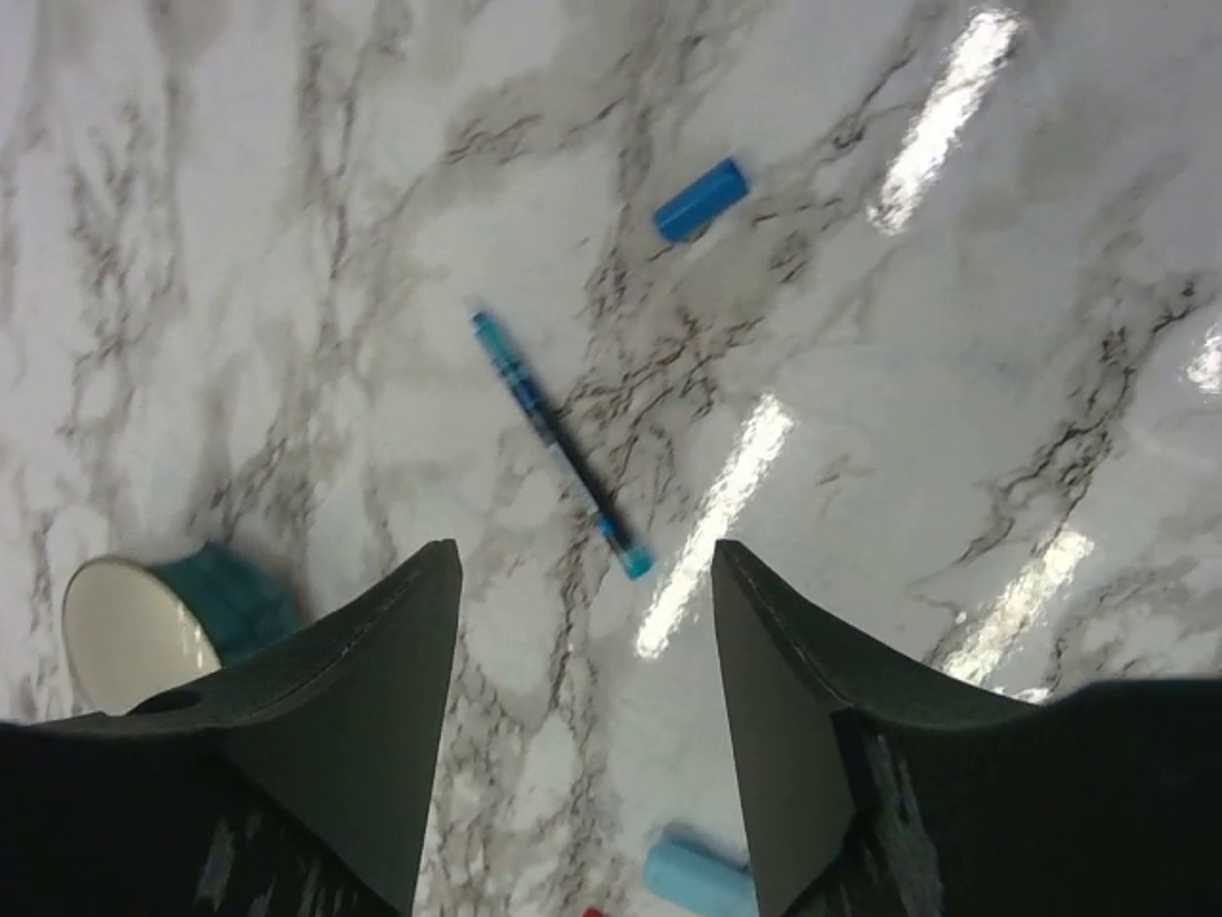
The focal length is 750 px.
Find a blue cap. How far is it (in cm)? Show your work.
Position in the image: (718, 190)
Opposite edges: (661, 232), (741, 172)
Span in pixels = sqrt((741 - 661)^2 + (232 - 172)^2) = 100 px
Physical span: about 3.1 cm
Distance = focal length * physical span / span in pixels = 750 * 3.1 / 100 = 23.2 cm
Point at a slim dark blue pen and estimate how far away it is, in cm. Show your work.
Position in the image: (634, 554)
Opposite edges: (476, 311), (644, 573)
Span in pixels = sqrt((644 - 476)^2 + (573 - 311)^2) = 311 px
Physical span: about 11.7 cm
Distance = focal length * physical span / span in pixels = 750 * 11.7 / 311 = 28.2 cm
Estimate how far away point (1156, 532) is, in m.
0.22
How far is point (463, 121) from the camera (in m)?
0.27
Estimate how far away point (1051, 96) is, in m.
0.20
